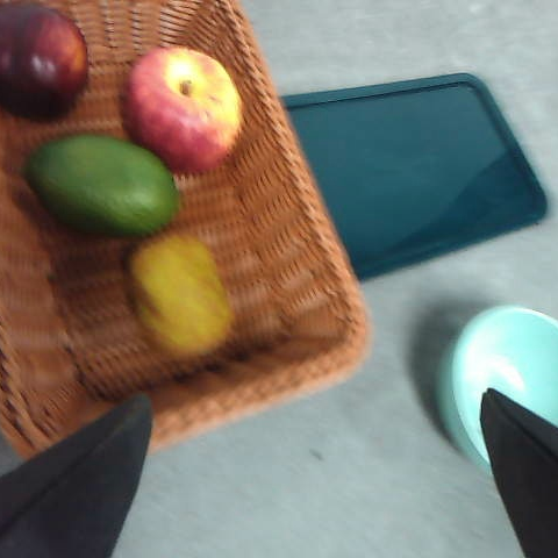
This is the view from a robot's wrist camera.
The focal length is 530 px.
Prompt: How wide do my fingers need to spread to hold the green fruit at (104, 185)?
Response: 0.056 metres

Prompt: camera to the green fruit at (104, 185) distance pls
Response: 0.294 metres

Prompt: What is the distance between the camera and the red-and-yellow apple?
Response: 0.310 metres

